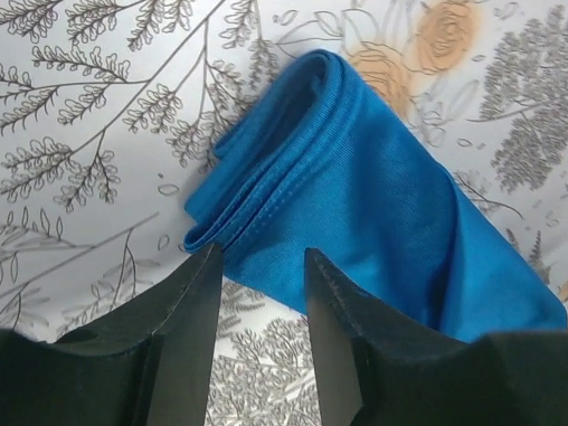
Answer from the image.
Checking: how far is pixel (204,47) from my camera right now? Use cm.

13.8 centimeters.

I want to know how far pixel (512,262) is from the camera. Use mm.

218 millimeters.

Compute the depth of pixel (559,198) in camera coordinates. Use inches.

9.9 inches.

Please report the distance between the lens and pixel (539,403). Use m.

0.031 meters.

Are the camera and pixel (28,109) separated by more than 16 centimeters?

No.

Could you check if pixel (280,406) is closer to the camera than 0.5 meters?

Yes.

